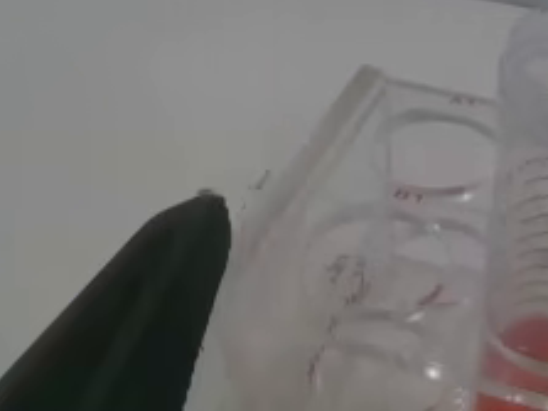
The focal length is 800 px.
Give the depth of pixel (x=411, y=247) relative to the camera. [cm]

~26.6 centimetres

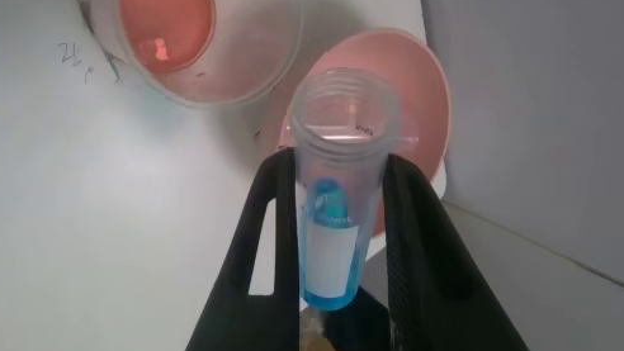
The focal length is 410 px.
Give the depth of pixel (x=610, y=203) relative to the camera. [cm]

~31.7 centimetres

